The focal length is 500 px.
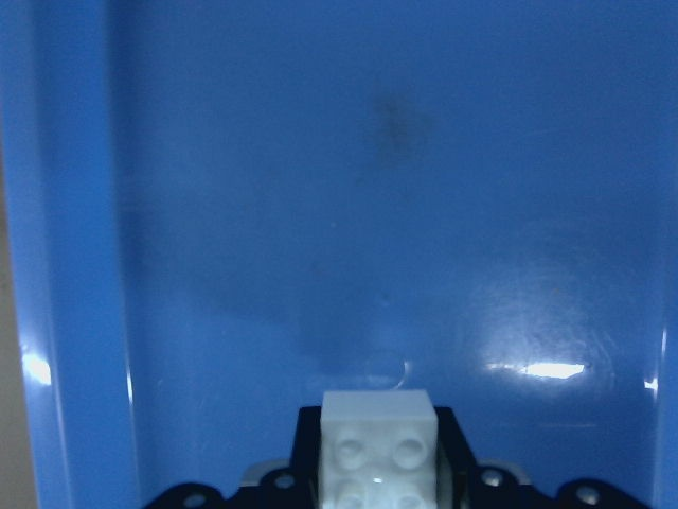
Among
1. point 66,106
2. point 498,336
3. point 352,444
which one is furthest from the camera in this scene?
point 498,336

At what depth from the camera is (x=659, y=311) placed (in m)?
0.197

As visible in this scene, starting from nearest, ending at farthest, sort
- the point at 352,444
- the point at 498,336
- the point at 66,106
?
the point at 352,444 → the point at 66,106 → the point at 498,336

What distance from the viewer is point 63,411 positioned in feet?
0.602

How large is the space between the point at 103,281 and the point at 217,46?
102mm

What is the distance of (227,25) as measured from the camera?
183mm

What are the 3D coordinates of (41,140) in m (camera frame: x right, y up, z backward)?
(-0.106, 0.039, -0.171)

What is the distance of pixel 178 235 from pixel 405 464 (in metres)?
0.124

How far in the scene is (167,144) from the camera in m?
0.193

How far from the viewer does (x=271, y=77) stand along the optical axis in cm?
18.7

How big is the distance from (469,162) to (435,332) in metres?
0.069

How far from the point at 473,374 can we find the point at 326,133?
0.115 m

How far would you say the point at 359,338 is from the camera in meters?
0.204

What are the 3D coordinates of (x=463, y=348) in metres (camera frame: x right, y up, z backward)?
(0.048, -0.039, -0.204)

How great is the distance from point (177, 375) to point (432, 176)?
13.4 cm

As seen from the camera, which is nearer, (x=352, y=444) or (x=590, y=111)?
(x=352, y=444)

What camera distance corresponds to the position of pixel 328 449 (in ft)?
0.433

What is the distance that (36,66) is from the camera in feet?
0.547

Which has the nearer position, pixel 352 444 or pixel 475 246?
pixel 352 444

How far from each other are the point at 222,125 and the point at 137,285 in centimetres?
7.4

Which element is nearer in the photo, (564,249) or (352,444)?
(352,444)

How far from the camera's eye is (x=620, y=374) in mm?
203

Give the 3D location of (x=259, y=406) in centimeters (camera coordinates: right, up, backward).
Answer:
(-3.8, -6.5, -21.1)
